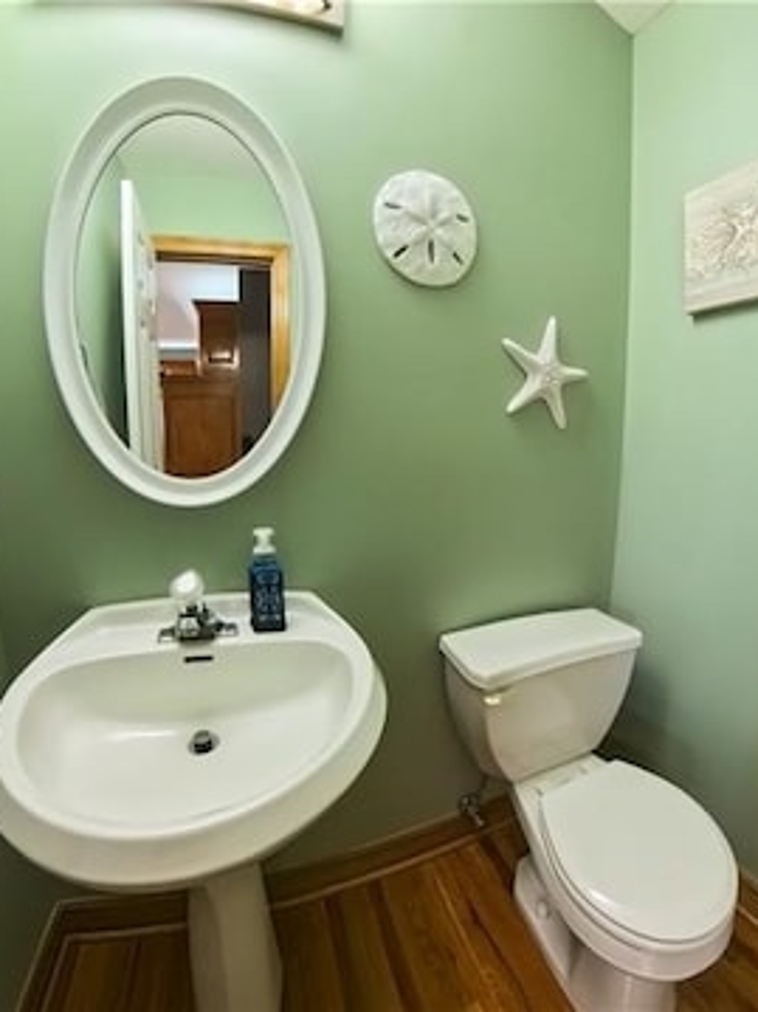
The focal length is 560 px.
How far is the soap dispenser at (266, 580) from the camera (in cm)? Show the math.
Endpoints: (262, 527), (269, 633)
Actual size ≈ 20.7 cm
Apparent size = √((269 - 262)² + (633 - 527)²) = 106 px
Depth = focal length × actual size / apparent size = 560 × 20.7 / 106 = 109.4 cm
